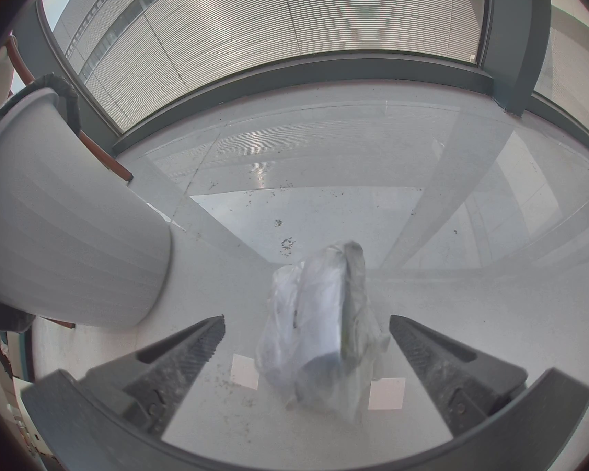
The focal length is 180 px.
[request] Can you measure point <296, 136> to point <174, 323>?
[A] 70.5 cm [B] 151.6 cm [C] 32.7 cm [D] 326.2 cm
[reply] [C] 32.7 cm
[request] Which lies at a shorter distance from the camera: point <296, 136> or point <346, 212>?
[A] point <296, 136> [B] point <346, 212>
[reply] [B] point <346, 212>
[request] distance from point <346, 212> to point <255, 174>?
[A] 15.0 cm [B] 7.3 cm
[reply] [A] 15.0 cm
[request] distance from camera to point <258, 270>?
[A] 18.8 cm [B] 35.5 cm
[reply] [A] 18.8 cm
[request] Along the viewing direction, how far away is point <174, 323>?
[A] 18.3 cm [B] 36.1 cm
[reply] [A] 18.3 cm
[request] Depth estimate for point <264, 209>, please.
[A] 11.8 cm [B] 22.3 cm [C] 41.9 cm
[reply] [B] 22.3 cm
